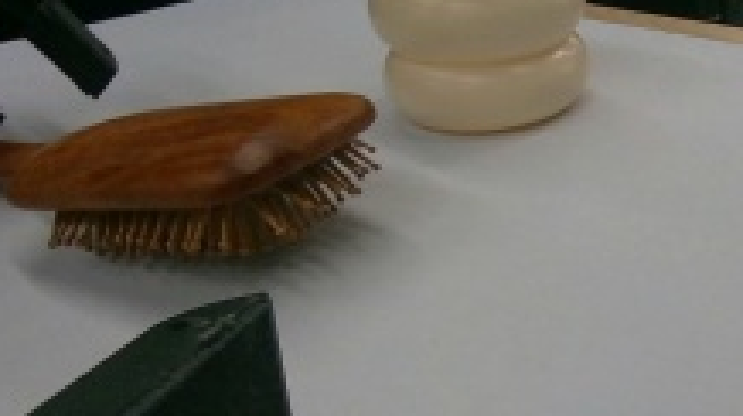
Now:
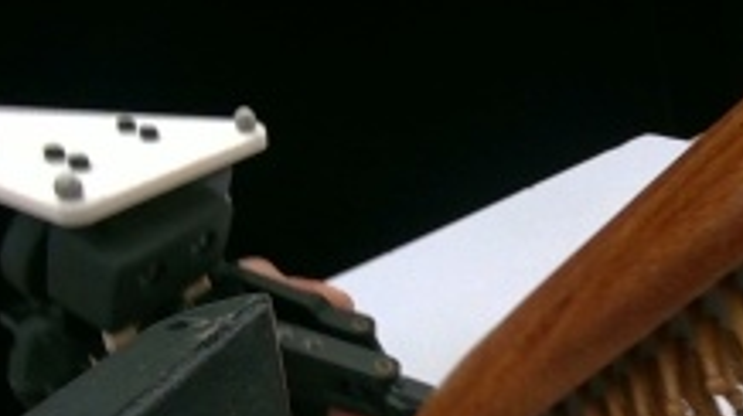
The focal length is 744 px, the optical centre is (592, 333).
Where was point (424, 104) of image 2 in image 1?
out of view
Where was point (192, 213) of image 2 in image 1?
out of view
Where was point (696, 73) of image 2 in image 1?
out of view
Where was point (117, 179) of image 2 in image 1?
out of view
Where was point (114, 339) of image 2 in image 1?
out of view
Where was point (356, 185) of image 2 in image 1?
hidden
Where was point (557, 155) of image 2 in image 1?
hidden
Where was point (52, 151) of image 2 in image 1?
out of view
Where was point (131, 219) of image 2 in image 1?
out of view
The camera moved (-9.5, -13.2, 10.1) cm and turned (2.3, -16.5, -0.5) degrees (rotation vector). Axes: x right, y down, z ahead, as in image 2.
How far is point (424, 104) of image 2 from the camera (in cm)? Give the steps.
In image 1: out of view, so can't triangulate
Estimated depth: about 122.6 cm
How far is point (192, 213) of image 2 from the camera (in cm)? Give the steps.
In image 1: out of view, so can't triangulate
Estimated depth: about 20.3 cm
